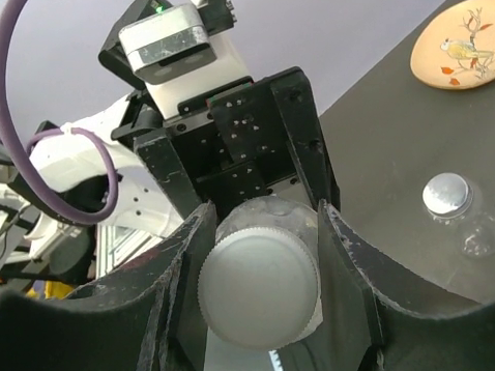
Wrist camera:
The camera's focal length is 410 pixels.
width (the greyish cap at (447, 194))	5.1 centimeters
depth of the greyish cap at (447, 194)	46.2 centimeters
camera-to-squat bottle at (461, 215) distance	45.3 centimeters
